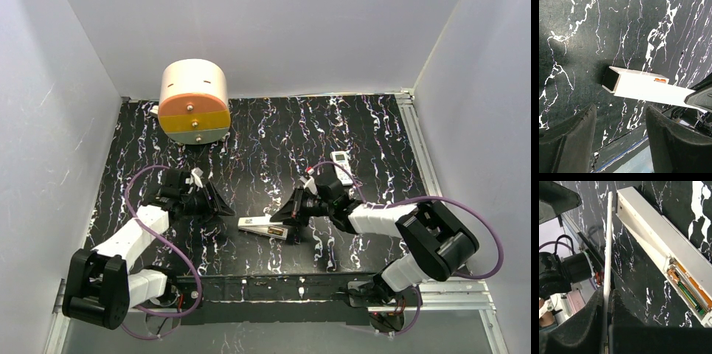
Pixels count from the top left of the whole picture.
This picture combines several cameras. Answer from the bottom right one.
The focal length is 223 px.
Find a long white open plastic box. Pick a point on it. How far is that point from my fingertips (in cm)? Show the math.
Where the fingertips would meet: pixel (606, 294), depth ≈ 14.9 cm
Long white open plastic box: pixel (688, 253), depth ≈ 16.6 cm
Forward = object depth - fingertip depth = 16.6 - 14.9 = 1.7 cm
Right of the fingertips ≈ 6.0 cm
Down from the fingertips ≈ -2.9 cm
Total distance = sqrt(forward^2 + right^2 + down^2) = sqrt(1.7^2 + 6.0^2 + (-2.9)^2) = 6.9 cm
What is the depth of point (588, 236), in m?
0.473
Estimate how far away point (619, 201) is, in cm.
21.8
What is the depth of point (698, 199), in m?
0.153
